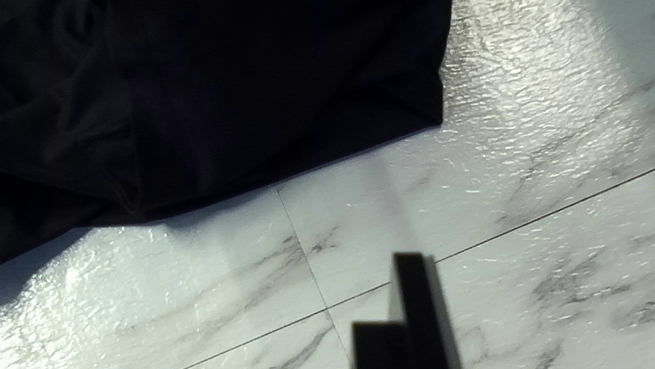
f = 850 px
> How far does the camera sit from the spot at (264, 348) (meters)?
0.570m.
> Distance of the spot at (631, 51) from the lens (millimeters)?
600mm.
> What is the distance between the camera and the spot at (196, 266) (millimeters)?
586mm.
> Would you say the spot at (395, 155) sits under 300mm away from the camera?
No.
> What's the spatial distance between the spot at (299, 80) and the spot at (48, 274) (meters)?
0.221m.
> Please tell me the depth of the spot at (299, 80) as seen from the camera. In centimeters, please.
58.4cm.
